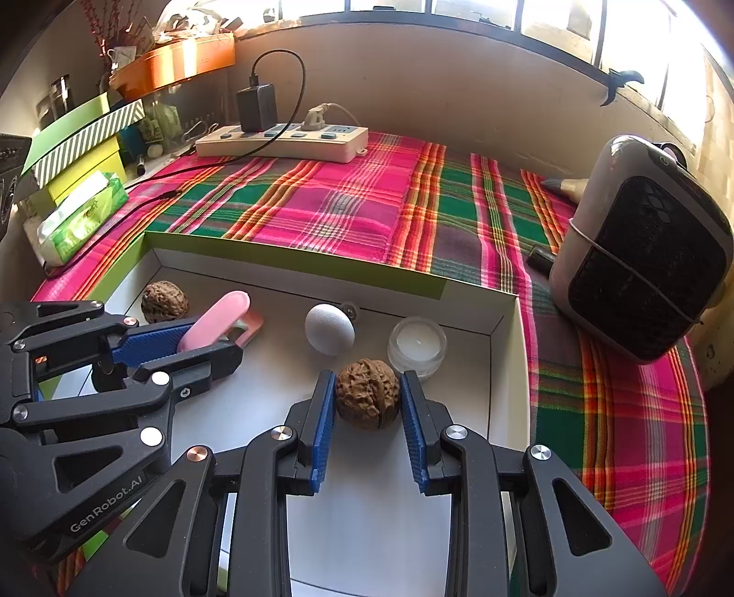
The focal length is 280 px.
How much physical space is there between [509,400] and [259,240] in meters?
0.190

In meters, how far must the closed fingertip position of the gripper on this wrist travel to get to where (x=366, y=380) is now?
0.024

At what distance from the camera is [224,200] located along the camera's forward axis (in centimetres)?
23.8

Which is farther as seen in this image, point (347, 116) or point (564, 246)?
point (347, 116)

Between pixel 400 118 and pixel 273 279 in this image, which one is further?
pixel 400 118

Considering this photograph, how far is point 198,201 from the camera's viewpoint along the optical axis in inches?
9.46

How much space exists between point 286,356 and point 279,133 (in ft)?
0.927

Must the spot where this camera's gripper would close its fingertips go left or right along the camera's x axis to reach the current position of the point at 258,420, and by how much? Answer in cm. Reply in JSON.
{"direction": "left", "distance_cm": 5.0}

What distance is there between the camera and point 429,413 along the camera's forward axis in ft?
0.290

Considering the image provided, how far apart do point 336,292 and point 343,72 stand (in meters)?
0.444

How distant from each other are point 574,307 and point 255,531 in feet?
0.631

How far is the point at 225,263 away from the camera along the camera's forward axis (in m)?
0.158

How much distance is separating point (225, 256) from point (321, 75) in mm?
434

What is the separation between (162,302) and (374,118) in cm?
44.3

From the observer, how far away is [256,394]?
12.5 cm

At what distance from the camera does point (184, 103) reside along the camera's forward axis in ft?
1.099

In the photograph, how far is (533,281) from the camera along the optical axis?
18.3 cm

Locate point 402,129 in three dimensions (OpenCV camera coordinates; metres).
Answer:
(0.063, -0.301, 0.406)

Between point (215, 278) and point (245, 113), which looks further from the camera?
point (245, 113)

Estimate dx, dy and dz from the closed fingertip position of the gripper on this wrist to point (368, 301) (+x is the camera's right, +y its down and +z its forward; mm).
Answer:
(1, -40, 21)

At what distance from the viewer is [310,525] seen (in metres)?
0.089

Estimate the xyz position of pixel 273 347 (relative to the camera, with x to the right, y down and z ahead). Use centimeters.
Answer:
(-4.8, 2.0, 14.1)

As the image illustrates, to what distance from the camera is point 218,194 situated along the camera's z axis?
0.248 m

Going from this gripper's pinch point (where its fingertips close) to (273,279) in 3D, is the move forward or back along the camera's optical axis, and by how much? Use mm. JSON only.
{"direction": "forward", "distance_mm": 28}

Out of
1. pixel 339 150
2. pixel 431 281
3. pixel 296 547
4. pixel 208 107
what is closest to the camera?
pixel 296 547

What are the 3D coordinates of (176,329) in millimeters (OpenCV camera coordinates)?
(-90, 10, 114)

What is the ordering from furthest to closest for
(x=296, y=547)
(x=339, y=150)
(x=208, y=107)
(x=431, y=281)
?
(x=208, y=107) → (x=339, y=150) → (x=431, y=281) → (x=296, y=547)
